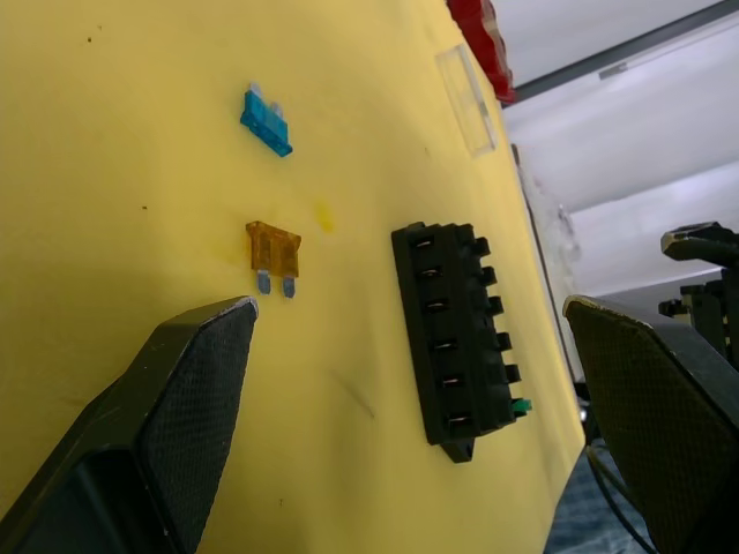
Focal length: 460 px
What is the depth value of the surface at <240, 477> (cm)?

~9 cm

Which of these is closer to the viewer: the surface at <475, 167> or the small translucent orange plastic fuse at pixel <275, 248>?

the small translucent orange plastic fuse at pixel <275, 248>

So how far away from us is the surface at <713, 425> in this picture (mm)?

~58 mm

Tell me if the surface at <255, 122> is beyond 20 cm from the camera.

no

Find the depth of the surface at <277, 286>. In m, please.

~0.12 m

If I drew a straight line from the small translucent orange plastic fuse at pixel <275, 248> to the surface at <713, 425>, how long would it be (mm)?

~98 mm

